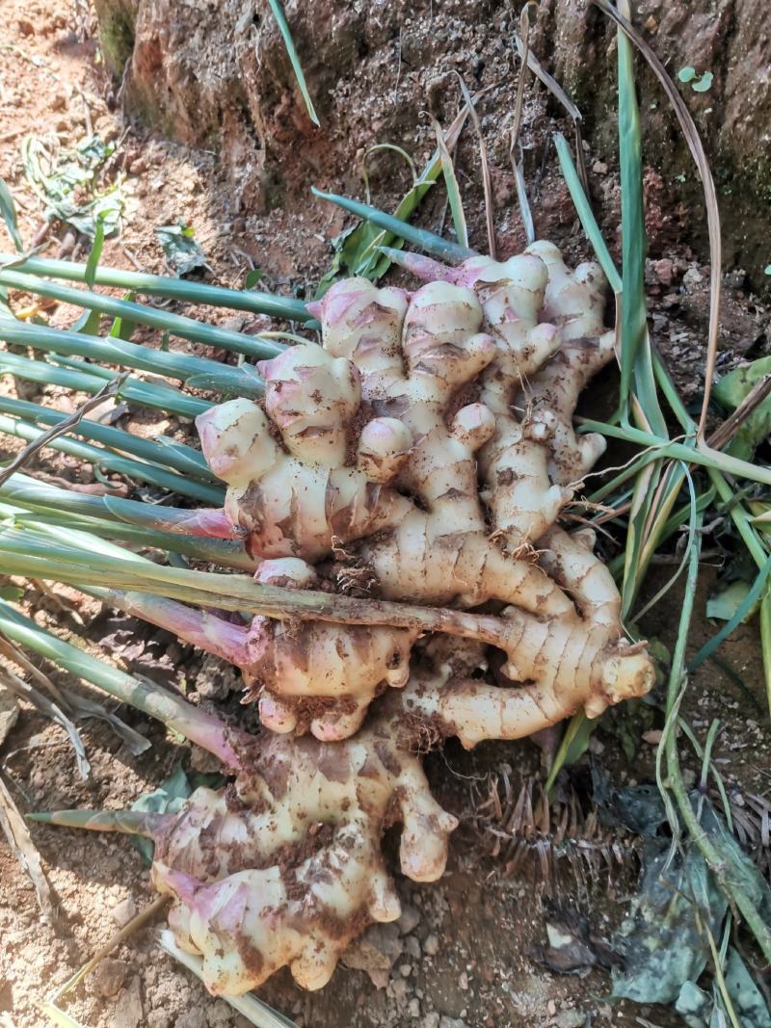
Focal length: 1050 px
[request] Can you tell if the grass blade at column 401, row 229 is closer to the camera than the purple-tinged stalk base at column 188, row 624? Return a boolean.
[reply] false
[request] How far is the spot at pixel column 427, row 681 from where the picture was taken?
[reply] approximately 39.5 cm
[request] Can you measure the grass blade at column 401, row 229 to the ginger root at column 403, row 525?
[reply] approximately 14.7 cm
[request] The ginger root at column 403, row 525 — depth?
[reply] approximately 37.9 cm
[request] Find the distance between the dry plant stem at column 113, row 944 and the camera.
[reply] approximately 39.7 cm
